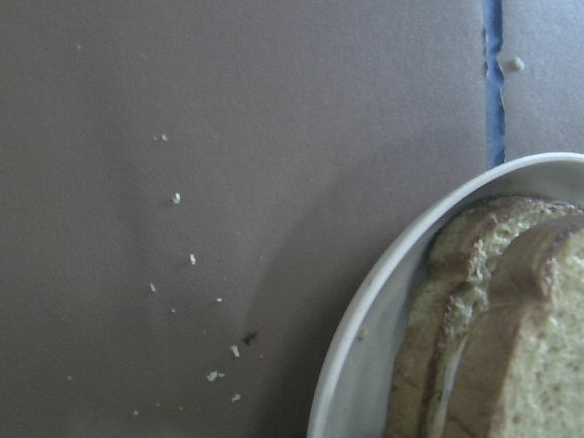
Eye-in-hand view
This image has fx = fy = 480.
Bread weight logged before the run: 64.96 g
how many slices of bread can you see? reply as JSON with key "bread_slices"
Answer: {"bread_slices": 2}
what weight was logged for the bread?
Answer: The bread was logged at 64.96 g.
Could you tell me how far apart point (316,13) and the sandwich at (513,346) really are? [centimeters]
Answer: 12.0 centimeters
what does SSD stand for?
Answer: Solid-state drive
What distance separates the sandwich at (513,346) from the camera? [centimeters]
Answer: 13.2 centimeters
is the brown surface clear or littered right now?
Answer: It's littered with small pale crumbs and a dark speck.
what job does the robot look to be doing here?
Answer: It looks like it's cleaning crumbs off the surface next to a dish of bread.
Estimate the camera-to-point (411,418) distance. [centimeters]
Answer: 15.7 centimeters
